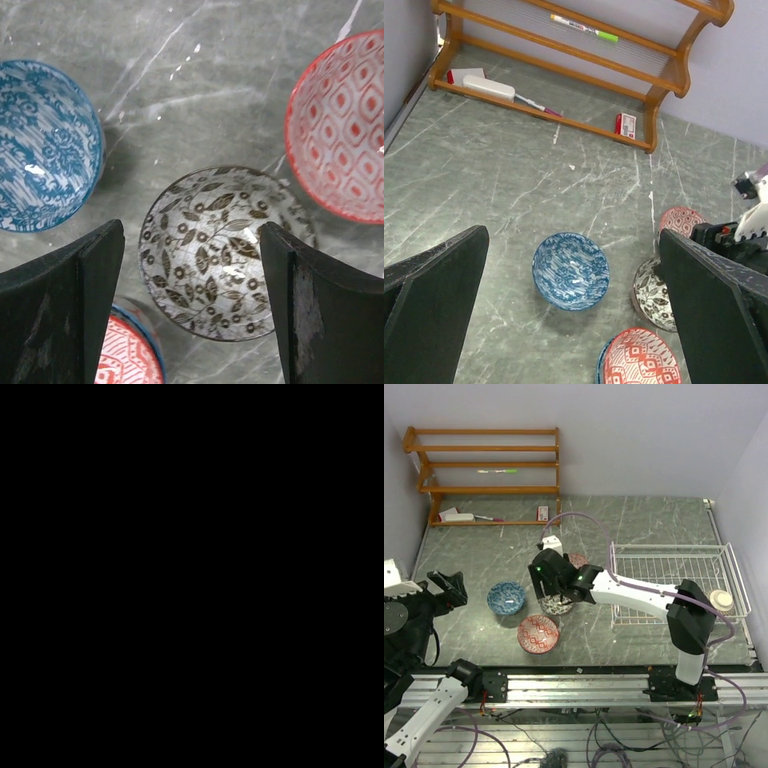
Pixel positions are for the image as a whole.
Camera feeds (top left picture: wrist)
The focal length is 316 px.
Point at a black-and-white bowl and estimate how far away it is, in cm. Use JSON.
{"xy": [217, 252], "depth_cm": 25.4}
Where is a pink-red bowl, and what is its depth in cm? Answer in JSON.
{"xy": [374, 124], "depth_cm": 23.3}
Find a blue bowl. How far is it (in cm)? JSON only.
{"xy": [17, 144], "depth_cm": 25.7}
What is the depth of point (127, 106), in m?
0.263
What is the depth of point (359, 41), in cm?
19.1
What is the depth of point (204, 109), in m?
0.256
